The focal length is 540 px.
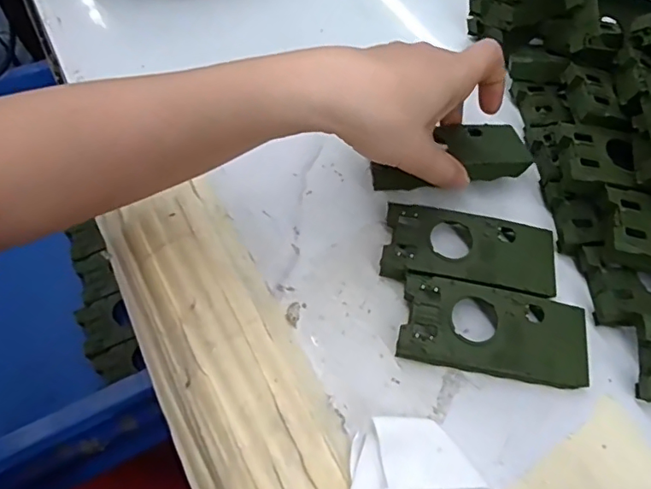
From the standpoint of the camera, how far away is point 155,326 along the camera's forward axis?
323mm

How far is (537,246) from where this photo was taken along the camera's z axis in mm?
325

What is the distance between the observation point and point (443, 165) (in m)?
0.30

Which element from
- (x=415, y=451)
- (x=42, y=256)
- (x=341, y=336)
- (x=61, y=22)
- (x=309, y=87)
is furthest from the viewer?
(x=42, y=256)

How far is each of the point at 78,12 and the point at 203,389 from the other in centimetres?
35.0

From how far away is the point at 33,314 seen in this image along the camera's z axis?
521 mm

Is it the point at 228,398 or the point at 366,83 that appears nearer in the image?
the point at 366,83

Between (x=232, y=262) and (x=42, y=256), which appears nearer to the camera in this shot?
(x=232, y=262)

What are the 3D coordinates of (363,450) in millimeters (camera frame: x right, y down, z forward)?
(20, 103, 281)

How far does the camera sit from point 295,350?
1.023 feet

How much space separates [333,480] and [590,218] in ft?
0.70

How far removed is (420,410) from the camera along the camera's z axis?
295 millimetres

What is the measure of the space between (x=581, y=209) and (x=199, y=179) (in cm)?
24.9

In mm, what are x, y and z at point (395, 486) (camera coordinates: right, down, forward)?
(35, 115, 269)

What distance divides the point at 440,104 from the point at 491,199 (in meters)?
0.10

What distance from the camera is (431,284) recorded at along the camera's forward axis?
307 mm

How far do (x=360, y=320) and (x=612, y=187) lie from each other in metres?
0.17

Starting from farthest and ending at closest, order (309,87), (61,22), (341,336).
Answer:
(61,22)
(341,336)
(309,87)

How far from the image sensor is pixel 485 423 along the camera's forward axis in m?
0.29

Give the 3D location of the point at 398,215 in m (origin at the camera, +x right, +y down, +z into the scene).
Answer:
(0.046, -0.019, 0.329)

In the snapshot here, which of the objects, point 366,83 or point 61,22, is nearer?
point 366,83

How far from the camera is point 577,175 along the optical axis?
1.018ft

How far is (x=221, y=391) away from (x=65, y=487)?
298 mm
